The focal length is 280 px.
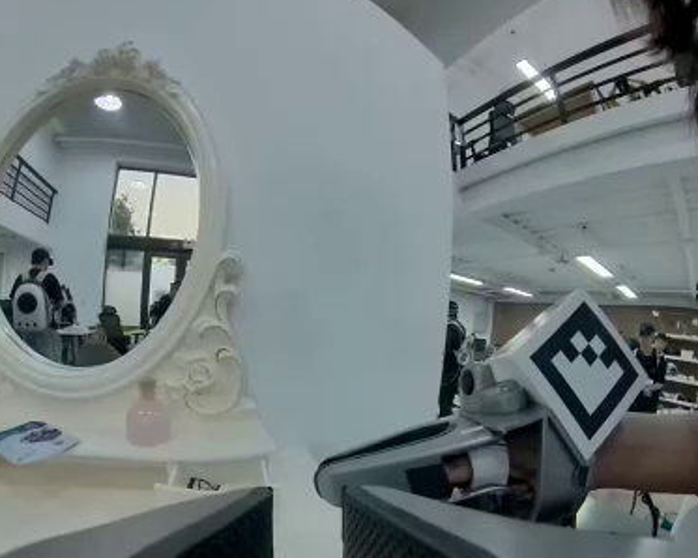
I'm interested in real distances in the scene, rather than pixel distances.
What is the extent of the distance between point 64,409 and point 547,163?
2.99m

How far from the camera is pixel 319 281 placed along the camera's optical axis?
61.3 centimetres

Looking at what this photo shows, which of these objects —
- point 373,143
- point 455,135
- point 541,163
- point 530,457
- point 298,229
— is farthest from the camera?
point 455,135

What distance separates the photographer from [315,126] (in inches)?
25.43

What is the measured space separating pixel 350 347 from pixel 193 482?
424mm

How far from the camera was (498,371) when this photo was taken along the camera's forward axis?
149mm

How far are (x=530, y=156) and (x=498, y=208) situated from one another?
2.112ft

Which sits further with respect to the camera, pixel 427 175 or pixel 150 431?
pixel 427 175

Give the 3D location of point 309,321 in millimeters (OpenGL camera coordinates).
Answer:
(-83, -88, -594)

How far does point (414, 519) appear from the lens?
6.5 centimetres

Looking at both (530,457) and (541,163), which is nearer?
(530,457)

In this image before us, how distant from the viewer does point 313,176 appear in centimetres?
63.2

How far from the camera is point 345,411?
0.61 m

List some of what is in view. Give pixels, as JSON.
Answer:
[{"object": "oval mirror", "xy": [105, 223]}]

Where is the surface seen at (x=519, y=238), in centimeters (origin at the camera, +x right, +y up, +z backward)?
(209.2, 56.3, -335.6)

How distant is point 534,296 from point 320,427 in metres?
5.62

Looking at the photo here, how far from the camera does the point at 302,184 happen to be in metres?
0.62

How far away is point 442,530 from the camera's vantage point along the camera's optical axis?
2.26 inches
